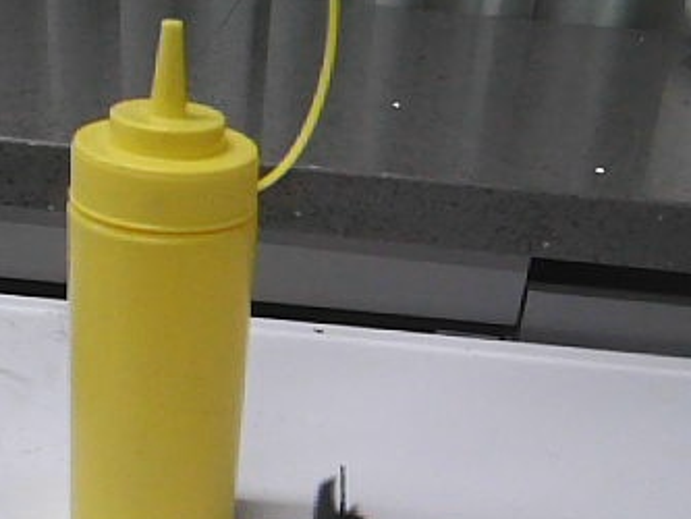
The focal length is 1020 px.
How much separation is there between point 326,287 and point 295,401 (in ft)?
0.342

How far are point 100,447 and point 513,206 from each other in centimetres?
30.2

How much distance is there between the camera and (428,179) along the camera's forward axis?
22.65 inches

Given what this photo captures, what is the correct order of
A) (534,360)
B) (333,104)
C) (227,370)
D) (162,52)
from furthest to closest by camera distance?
(333,104) → (534,360) → (227,370) → (162,52)

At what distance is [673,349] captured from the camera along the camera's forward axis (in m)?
0.620

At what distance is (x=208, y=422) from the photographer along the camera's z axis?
0.353 meters

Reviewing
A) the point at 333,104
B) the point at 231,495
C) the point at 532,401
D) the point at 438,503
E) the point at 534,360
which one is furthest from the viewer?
the point at 333,104

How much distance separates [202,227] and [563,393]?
0.981 ft

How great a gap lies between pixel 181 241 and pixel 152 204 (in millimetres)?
15

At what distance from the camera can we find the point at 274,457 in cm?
46.8

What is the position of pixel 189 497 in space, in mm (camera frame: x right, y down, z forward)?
(-56, 85, 361)

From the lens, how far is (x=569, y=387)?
56.2 centimetres

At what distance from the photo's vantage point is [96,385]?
346mm

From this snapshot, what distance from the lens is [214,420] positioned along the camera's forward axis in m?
0.356

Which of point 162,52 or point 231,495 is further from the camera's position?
point 231,495

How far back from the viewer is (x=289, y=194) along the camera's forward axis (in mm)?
577

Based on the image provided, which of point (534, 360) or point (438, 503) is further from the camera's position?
point (534, 360)

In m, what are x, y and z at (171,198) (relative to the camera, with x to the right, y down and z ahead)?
(-0.053, -0.019, 0.312)

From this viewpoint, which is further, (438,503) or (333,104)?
(333,104)

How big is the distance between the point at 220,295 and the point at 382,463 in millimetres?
173

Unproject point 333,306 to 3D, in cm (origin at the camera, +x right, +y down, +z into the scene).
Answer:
(-0.7, 2.8, 60.7)

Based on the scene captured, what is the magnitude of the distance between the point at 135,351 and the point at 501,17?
90.7 cm

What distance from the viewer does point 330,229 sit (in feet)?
1.920
